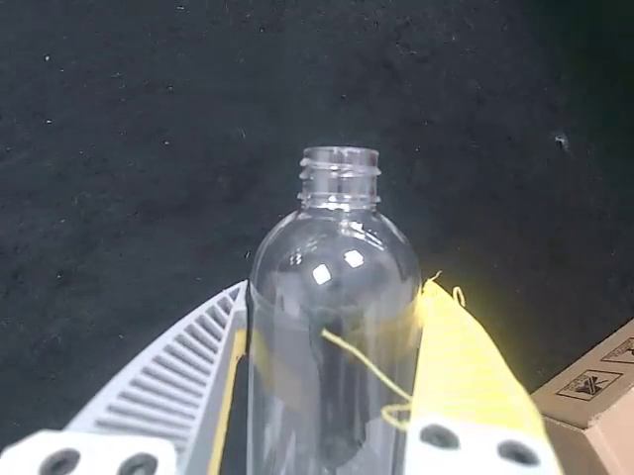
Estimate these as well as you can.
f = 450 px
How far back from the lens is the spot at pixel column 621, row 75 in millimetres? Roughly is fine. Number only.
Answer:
281
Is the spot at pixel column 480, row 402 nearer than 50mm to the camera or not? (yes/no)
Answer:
No.
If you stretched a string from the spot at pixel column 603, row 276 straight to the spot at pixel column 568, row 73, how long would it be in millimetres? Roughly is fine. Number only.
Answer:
125
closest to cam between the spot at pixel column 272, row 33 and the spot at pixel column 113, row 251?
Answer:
spot at pixel column 113, row 251
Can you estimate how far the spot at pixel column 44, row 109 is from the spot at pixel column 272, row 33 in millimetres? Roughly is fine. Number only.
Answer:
133
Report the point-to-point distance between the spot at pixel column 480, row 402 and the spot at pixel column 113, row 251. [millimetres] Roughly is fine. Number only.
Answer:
195
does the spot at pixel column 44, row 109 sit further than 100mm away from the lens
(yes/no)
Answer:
Yes.
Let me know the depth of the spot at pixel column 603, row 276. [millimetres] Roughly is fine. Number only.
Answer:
249
